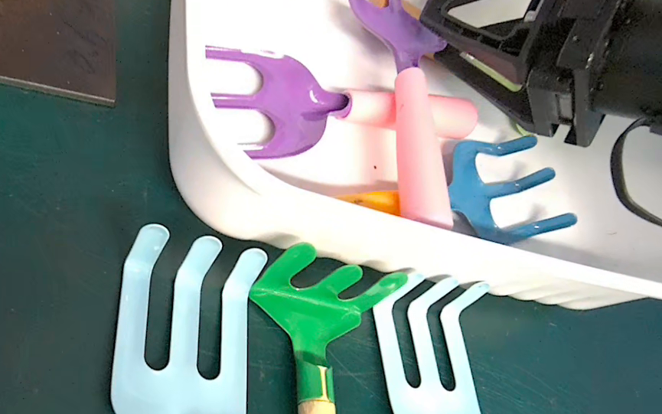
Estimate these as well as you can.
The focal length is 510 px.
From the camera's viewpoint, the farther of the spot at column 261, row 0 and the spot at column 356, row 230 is the spot at column 261, row 0.
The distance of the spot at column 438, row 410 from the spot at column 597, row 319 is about 17.9 cm.
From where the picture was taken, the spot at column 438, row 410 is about 29.7 cm away.
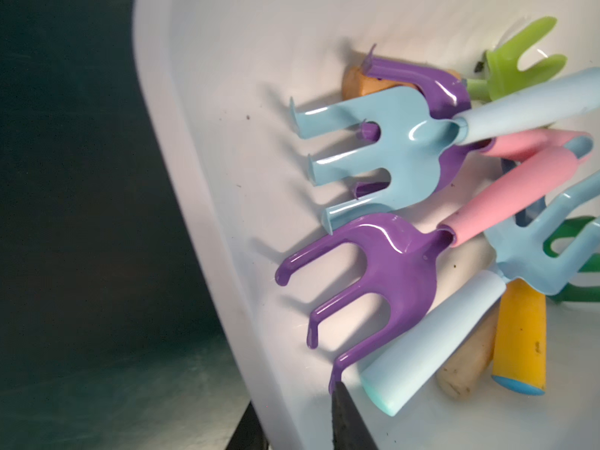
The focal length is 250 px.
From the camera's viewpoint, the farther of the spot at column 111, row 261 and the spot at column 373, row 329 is the spot at column 373, row 329.
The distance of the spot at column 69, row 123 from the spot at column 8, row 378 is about 10.1 cm.
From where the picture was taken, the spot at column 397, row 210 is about 14.7 cm away.
